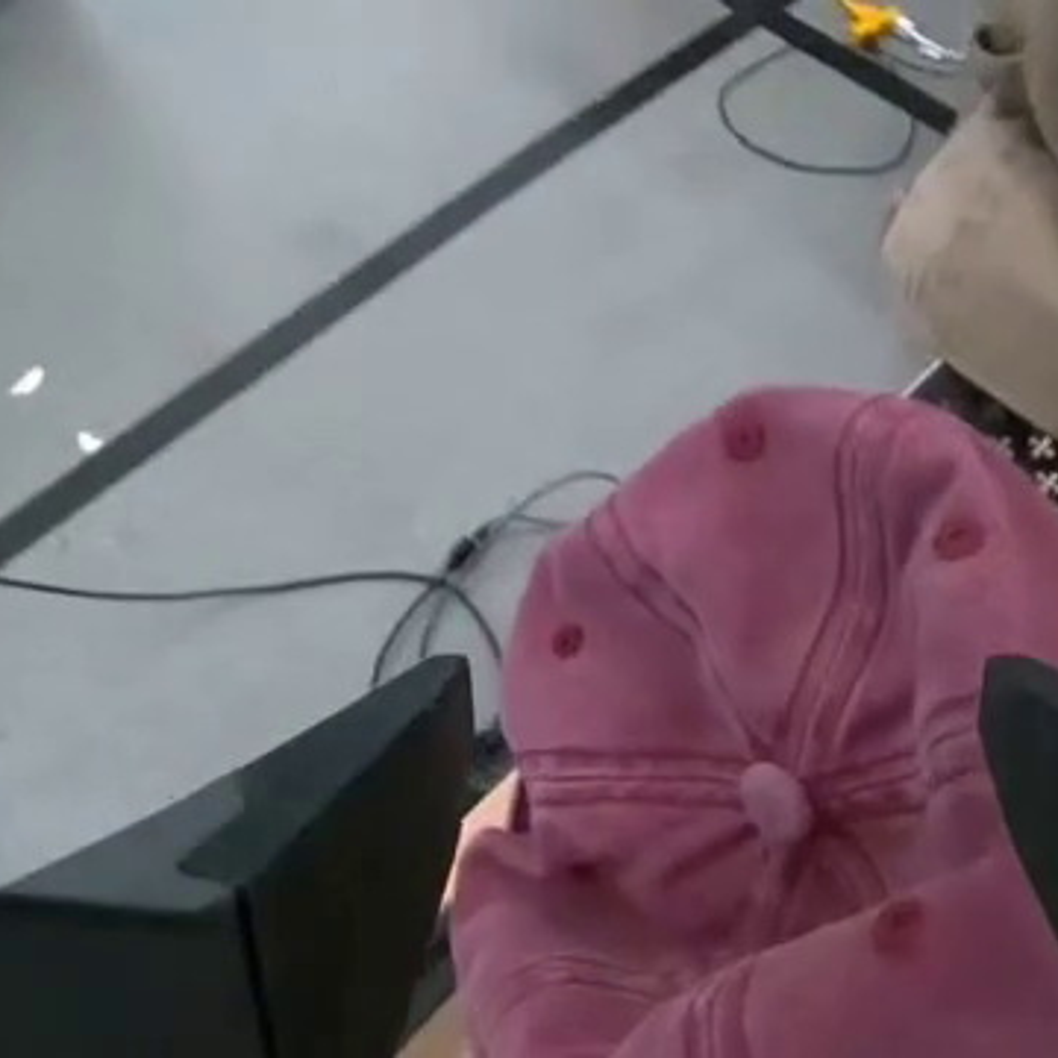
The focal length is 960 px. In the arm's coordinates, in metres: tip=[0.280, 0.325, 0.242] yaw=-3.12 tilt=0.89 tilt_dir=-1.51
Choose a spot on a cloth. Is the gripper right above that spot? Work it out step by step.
Cloth: pixel (750, 894)
Going straight down, the gripper lands at: (726, 884)
Gap right in the image: about 0.005 m
Gap up in the image: about -0.002 m
Image right, in the arm's axes = (cos(yaw), sin(yaw)) = (cos(-3.12), sin(-3.12)) = (-1.000, -0.022)
Image up, in the arm's axes = (-sin(yaw), cos(yaw)) = (0.022, -1.000)
Move = gap right * image right + gap up * image up = 0.005 * (-1.000, -0.022) + (-0.002) * (0.022, -1.000) = (-0.005, 0.002) m
Target = tip + move = (0.280, 0.325) + (-0.005, 0.002) = (0.275, 0.327) m
Length of the move = sqrt((-0.005)^2 + 0.002^2) = 0.005 m
Lined up (within 0.02 m)? 0.005 < 0.02, so yes
